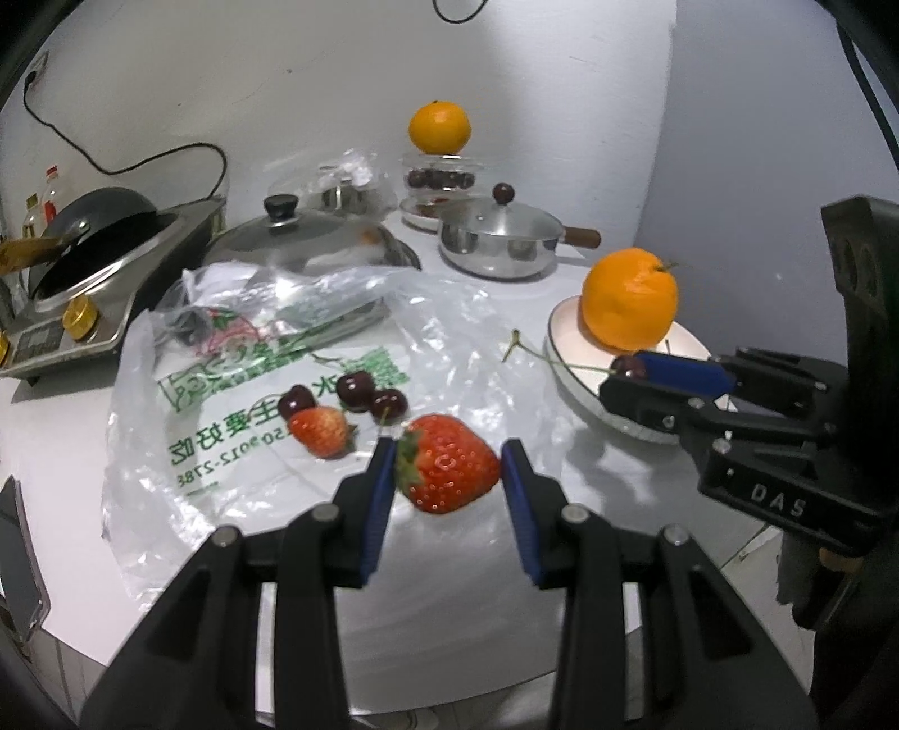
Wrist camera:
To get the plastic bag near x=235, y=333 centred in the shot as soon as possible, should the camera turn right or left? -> left
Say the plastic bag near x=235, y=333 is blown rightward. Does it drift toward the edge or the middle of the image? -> the middle
